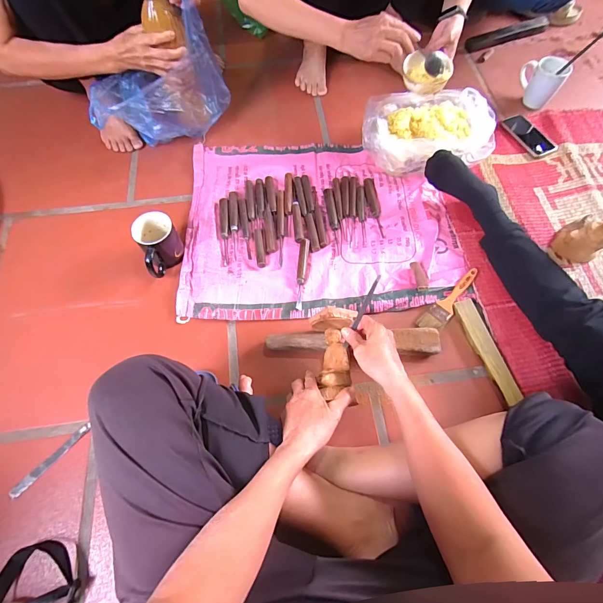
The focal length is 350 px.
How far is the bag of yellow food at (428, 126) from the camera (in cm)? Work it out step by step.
Endpoints: (362, 140), (496, 117)
Real span ≈ 33.8 cm
Apparent span = √((496 - 362)² + (140 - 117)²) = 136 px
Distance = focal length × real span / apparent span = 350 × 33.8 / 136 = 87.0 cm
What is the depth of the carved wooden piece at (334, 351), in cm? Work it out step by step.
Endpoints: (332, 306), (332, 400)
Real span ≈ 16.7 cm
Apparent span = 400 - 306 = 94 px
Distance = focal length × real span / apparent span = 350 × 16.7 / 94 = 62.2 cm
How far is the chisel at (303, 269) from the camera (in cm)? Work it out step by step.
Endpoints: (305, 238), (298, 310)
Real span ≈ 15.7 cm
Apparent span = √((305 - 298)² + (310 - 238)²) = 72 px
Distance = focal length × real span / apparent span = 350 × 15.7 / 72 = 76.3 cm
